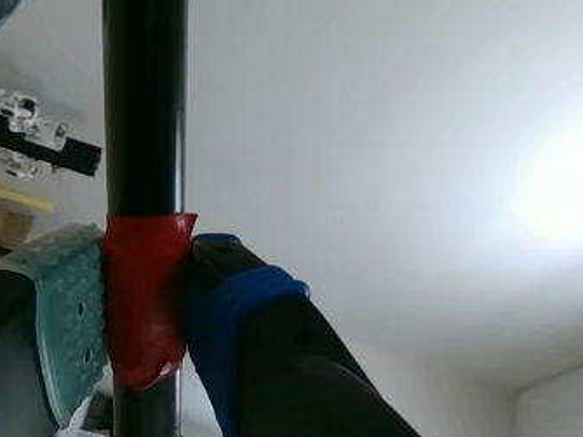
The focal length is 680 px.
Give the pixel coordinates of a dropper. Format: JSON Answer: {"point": null}
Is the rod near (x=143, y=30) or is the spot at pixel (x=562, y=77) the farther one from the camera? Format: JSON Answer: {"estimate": "spot at pixel (x=562, y=77)"}
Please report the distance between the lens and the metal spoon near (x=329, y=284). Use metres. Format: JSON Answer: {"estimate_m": null}
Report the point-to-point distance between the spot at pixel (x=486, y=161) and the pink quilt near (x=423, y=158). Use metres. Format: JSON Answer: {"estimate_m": null}
